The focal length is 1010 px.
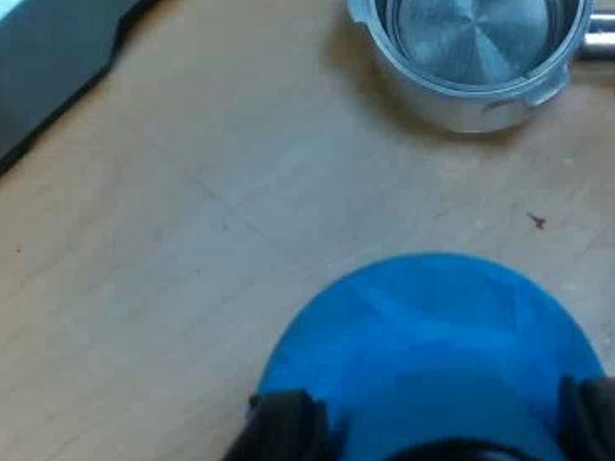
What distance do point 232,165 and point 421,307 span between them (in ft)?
0.542

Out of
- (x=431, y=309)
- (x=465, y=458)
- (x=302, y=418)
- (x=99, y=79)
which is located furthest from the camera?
(x=99, y=79)

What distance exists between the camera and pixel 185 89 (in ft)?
0.977

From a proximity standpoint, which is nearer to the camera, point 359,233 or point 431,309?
point 431,309

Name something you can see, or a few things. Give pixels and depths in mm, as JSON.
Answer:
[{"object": "metal holder", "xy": [476, 2], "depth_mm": 279}, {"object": "blue tamper", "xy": [429, 344], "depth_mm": 128}]

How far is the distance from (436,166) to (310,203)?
0.038 metres

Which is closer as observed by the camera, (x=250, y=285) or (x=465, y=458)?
(x=465, y=458)

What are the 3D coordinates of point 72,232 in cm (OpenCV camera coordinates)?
(-6.4, 0.1, 28.8)

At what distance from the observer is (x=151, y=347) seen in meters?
0.279

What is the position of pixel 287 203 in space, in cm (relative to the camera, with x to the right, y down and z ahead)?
(-0.6, -0.8, 28.8)

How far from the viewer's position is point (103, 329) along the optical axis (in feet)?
0.920

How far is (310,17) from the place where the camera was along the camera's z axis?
0.993ft

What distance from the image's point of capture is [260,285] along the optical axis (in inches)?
11.11

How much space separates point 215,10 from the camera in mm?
304

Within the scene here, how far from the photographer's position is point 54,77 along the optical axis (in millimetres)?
270

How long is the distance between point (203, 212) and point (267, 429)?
0.612ft

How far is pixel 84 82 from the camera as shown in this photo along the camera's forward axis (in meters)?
0.279

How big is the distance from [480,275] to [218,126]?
168 millimetres
